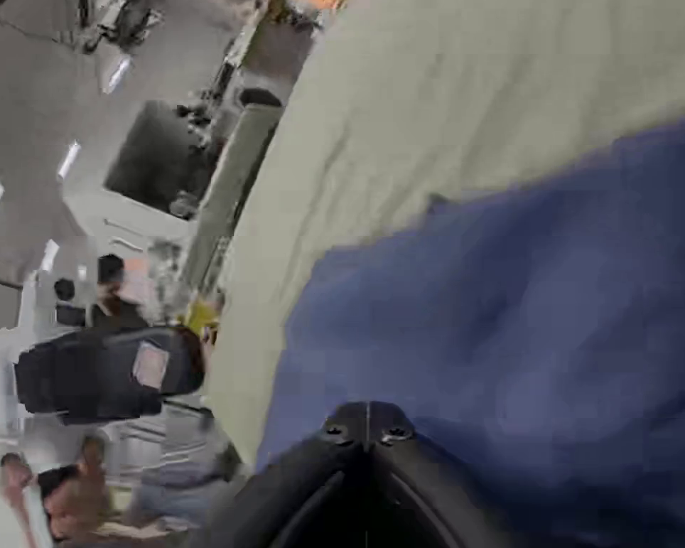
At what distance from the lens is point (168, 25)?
6.790 metres

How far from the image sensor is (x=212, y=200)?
1.916 meters

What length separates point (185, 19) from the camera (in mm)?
6884

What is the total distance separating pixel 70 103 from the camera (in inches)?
248.34

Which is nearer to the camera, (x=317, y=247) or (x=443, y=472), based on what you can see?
(x=443, y=472)

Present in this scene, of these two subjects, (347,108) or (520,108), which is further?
(347,108)

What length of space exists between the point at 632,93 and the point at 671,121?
0.083 feet

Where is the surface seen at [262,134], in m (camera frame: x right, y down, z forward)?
(-0.448, -0.757, 2.103)

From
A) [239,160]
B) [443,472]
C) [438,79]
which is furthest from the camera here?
[239,160]

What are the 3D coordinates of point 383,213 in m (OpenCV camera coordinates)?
(0.028, -0.042, 0.278)

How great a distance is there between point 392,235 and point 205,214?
181.7 cm

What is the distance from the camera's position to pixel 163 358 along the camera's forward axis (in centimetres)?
18.7

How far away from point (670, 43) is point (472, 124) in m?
0.122

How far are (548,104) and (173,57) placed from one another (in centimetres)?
869.1

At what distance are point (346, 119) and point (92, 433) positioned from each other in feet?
1.378

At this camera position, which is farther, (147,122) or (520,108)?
(147,122)

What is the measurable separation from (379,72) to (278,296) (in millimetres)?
282

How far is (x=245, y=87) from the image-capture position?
8.873ft

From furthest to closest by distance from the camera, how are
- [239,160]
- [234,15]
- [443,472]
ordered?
[234,15] > [239,160] > [443,472]

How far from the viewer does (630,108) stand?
0.117 meters

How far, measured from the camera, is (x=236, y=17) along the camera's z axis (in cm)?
694.6

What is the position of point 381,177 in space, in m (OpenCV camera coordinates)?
(0.030, -0.075, 0.305)

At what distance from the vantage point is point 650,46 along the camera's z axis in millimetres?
111
